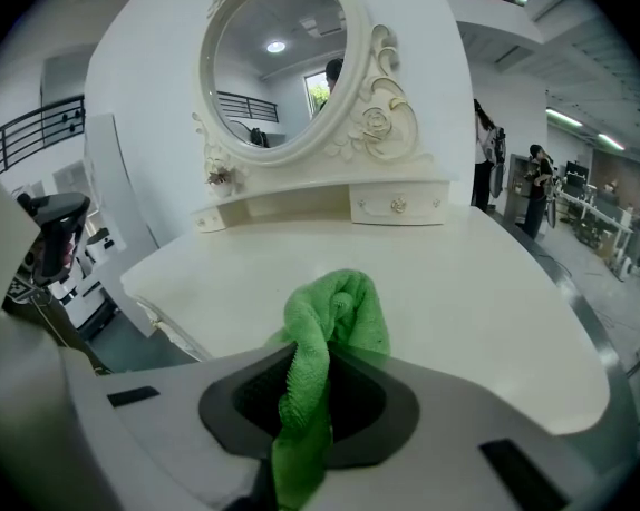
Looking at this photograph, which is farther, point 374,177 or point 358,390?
point 374,177

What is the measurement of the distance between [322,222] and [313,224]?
20 millimetres

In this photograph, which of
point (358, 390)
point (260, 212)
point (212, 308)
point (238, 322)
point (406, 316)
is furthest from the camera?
point (260, 212)

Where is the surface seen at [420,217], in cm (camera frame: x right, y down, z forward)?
(17.2, -6.5, 26.0)

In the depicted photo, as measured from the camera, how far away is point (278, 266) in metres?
0.234

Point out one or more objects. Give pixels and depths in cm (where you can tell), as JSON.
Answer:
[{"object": "cloth", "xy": [345, 307], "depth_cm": 10.6}, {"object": "tabletop", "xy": [473, 291]}]

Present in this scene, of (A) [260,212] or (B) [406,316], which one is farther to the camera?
(A) [260,212]

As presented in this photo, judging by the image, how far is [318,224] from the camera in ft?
1.163

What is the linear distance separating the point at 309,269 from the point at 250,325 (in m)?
0.098

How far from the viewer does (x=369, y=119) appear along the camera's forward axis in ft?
0.948

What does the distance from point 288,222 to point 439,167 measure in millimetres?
369

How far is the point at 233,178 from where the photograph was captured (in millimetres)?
488

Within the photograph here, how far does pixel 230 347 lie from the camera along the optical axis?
12.7 cm

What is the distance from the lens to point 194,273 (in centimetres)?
26.3

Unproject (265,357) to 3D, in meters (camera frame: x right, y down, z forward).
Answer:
(-0.028, 0.053, 0.076)

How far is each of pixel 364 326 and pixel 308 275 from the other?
110mm

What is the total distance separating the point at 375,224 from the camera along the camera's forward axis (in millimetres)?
303

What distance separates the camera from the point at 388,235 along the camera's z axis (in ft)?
0.848
